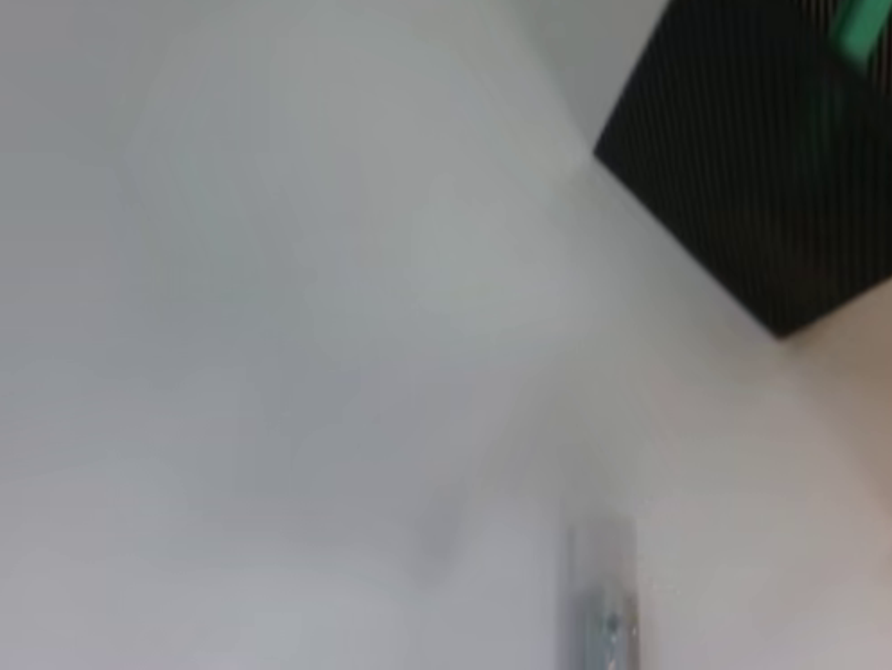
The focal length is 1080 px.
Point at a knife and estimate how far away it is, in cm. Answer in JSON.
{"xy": [603, 625], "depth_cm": 25.6}
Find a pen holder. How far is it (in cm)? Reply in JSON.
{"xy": [774, 185], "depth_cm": 22.7}
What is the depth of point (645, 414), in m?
0.273
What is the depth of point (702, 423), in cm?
27.3
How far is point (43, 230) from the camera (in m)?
0.280
